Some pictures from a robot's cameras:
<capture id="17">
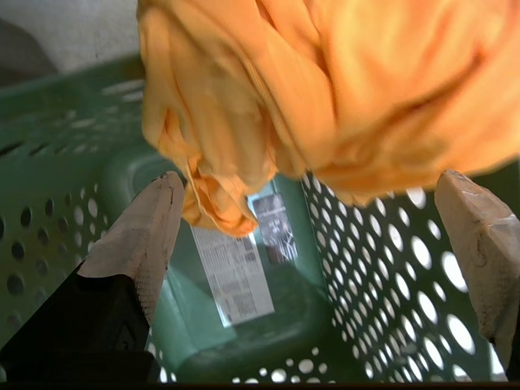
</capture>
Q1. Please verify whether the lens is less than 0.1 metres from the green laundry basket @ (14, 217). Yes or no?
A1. No.

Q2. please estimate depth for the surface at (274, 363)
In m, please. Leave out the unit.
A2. 0.501

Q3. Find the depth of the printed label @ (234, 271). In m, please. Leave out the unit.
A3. 0.498

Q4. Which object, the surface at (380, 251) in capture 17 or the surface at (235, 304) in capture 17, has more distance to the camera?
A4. surface at (235, 304) in capture 17

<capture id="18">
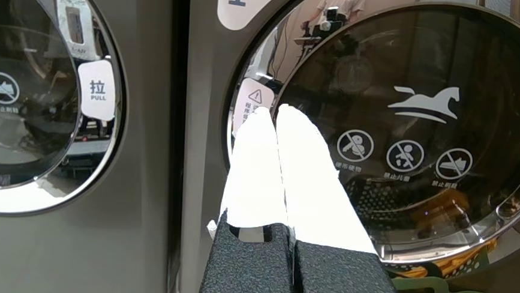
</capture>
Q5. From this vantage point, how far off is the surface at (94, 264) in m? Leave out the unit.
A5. 0.794

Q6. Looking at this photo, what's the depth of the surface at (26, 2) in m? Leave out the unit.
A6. 0.526

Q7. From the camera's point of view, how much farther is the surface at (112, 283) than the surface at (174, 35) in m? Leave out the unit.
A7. 0.249

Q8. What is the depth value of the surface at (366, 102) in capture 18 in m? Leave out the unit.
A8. 0.553

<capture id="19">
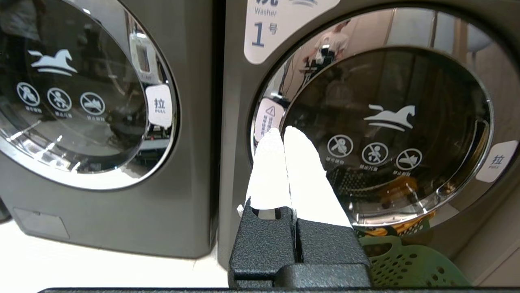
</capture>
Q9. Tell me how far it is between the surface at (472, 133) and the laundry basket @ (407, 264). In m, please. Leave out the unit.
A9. 0.400

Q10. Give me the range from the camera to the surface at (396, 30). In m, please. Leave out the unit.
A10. 0.427

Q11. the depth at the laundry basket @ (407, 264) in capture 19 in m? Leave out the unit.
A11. 0.717

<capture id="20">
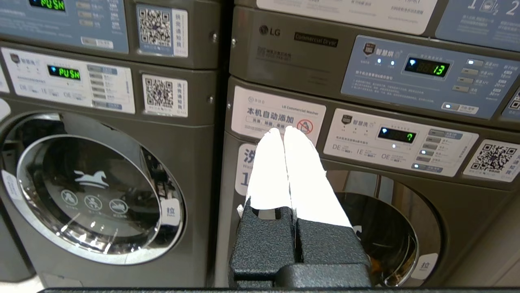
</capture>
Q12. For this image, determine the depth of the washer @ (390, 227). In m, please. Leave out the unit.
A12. 0.674

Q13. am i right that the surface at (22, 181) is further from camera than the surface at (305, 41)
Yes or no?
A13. Yes.

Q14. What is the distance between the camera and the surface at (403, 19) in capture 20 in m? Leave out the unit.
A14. 0.422

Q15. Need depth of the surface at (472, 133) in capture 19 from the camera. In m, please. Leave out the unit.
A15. 0.526

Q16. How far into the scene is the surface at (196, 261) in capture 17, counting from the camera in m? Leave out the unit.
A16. 0.485

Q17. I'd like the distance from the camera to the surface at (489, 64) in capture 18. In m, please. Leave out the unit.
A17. 0.520

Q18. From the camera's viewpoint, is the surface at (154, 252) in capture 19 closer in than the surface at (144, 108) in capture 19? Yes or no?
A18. No.

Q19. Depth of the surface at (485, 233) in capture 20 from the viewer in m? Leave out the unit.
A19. 0.642

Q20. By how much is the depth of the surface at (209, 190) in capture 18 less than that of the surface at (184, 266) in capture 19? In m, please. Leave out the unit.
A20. 0.217

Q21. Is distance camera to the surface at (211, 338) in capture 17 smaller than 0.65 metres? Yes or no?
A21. Yes.

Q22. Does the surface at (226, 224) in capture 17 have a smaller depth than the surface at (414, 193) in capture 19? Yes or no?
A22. Yes.

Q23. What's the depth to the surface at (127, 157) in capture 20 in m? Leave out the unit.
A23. 0.680

